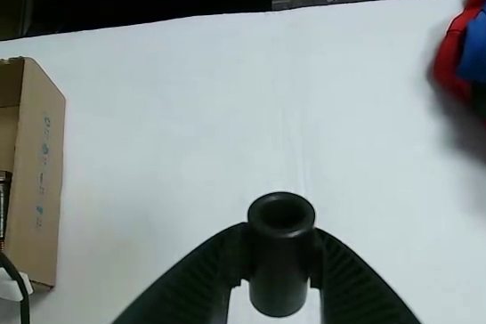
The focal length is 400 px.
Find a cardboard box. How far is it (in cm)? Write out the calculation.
Position in the image: (32, 103)
Edge pixels: (32, 60), (32, 282)
Span in pixels = 282 - 60 = 222 px
Physical span ≈ 15.1 cm
Depth = focal length * physical span / span in pixels = 400 * 15.1 / 222 = 27.2 cm
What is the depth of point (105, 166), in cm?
30.6
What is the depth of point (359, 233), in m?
0.288
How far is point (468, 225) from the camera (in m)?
0.292
